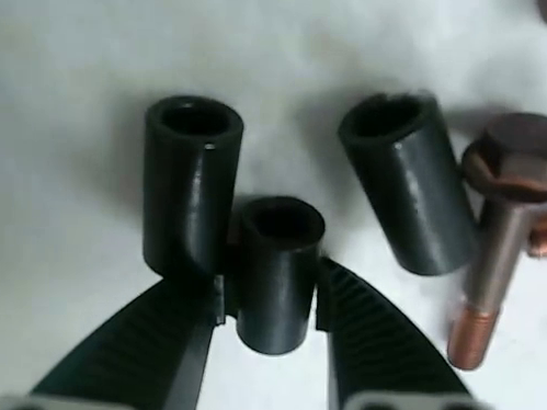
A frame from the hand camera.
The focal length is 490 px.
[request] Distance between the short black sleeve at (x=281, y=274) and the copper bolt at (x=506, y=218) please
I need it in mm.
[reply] 47 mm
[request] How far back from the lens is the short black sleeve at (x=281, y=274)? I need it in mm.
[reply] 106 mm
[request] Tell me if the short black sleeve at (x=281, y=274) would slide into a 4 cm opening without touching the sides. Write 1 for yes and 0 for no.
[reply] 1
